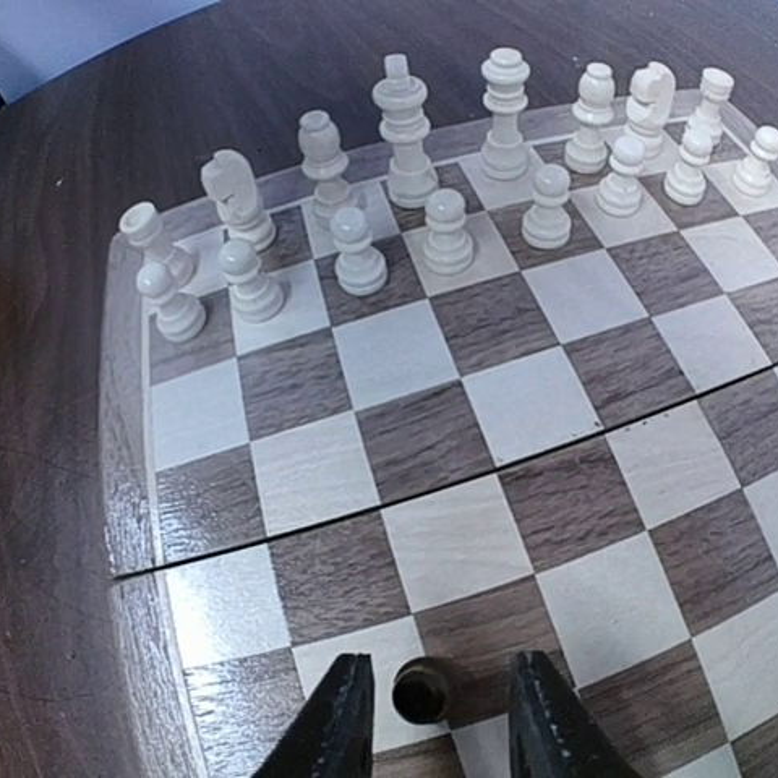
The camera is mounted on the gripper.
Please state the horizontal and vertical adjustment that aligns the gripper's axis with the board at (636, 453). 52 mm right; 15 mm up.
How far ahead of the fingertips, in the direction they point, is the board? 56 mm.
